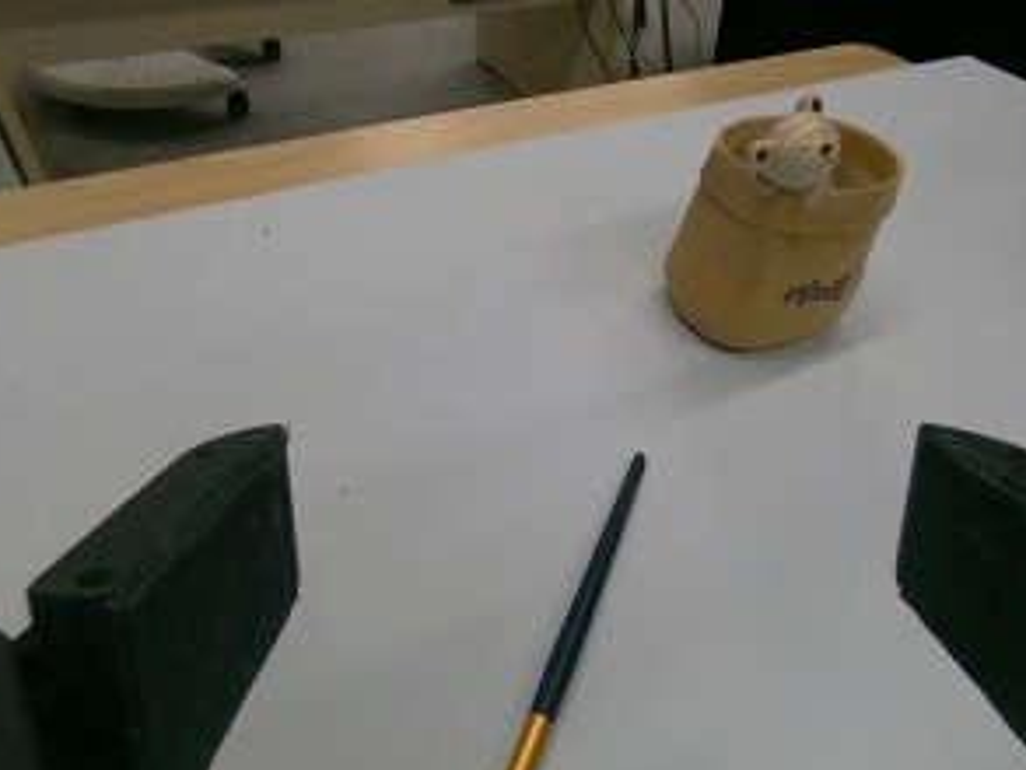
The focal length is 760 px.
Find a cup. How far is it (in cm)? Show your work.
Pixel: (782, 229)
Edges: (727, 349), (827, 118)
Apparent size = √((827 - 727)² + (349 - 118)²) = 252 px
Physical size ≈ 9.9 cm
Depth = focal length · physical size / apparent size = 760 · 9.9 / 252 = 29.9 cm
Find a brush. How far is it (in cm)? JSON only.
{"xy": [572, 635], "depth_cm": 22.9}
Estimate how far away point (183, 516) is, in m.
0.074
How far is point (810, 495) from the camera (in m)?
0.279
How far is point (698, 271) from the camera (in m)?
0.324
